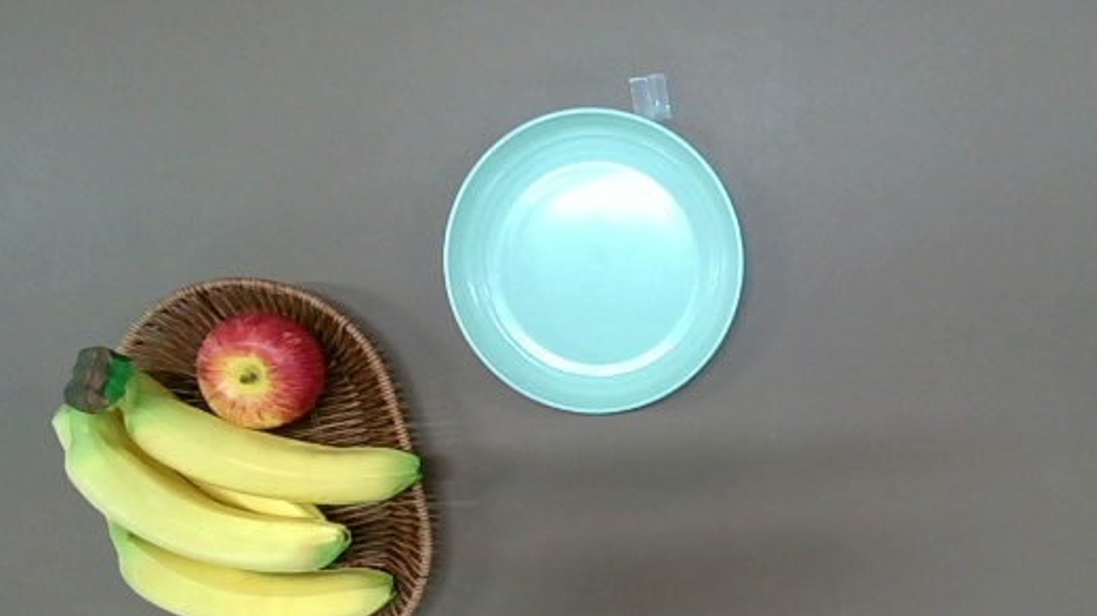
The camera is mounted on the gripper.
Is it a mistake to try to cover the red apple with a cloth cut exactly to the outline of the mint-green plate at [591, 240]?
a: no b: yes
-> a
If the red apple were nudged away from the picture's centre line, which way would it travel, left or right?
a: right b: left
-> b
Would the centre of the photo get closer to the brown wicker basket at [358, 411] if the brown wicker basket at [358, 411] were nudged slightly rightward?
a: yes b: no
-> a
